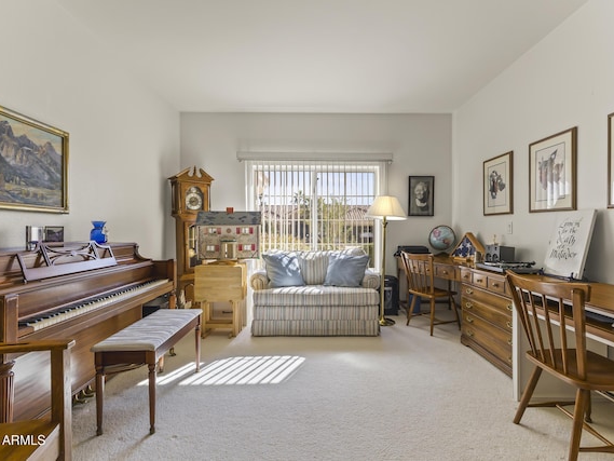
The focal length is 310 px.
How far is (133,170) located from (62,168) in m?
0.98

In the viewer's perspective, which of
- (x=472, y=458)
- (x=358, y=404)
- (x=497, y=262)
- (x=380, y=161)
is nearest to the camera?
(x=472, y=458)

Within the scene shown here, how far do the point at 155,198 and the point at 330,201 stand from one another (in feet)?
7.33

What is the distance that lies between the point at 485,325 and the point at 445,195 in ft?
7.13

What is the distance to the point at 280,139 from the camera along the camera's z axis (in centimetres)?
437

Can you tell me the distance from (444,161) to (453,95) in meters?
0.93

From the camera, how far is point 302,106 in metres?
4.12

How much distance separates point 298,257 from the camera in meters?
3.91

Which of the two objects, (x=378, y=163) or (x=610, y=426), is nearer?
(x=610, y=426)

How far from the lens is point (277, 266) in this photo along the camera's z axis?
3.62 meters

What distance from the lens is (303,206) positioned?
14.5ft

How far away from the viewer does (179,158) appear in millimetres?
4375

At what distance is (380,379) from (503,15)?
290 centimetres

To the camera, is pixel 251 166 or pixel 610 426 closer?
pixel 610 426

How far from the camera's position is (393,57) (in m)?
2.91

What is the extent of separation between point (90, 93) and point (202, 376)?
8.19 ft

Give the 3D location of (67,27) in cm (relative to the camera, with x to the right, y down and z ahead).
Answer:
(-180, -153, 240)

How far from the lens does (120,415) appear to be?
6.40 feet

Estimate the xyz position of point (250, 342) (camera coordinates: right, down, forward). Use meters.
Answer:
(-0.56, 1.13, 3.17)

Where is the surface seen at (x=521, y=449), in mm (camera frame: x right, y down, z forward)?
(1119, 1140, 1603)

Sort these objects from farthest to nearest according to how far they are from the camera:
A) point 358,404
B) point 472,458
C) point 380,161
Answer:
point 380,161 > point 358,404 > point 472,458

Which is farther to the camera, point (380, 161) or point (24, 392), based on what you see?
point (380, 161)

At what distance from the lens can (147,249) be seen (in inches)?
141
